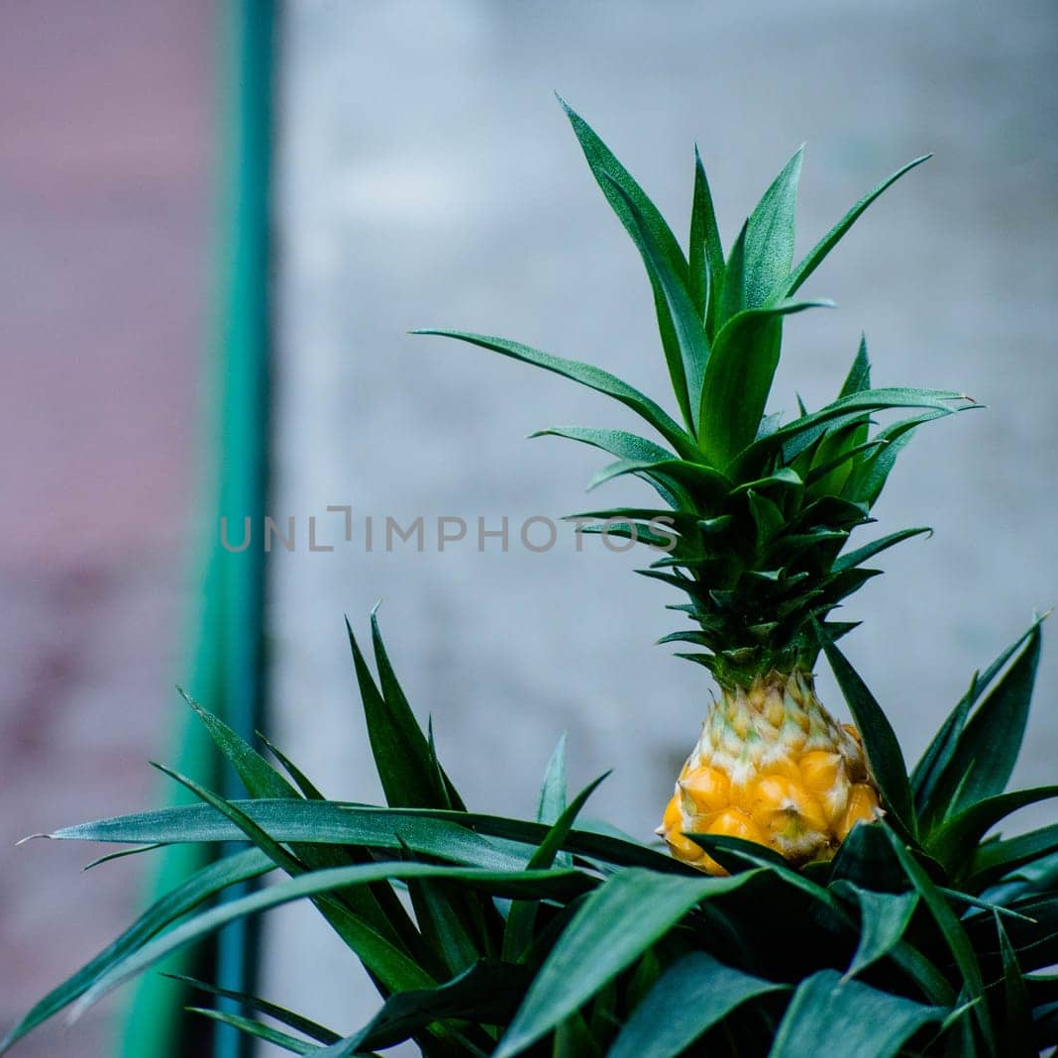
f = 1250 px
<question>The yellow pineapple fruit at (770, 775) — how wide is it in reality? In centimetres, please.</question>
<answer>8</answer>
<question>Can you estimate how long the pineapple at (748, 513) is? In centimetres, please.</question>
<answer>30</answer>
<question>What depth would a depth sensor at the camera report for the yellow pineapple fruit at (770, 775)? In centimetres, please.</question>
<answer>52</answer>
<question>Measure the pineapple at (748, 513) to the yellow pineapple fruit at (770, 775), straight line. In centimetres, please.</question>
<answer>11</answer>
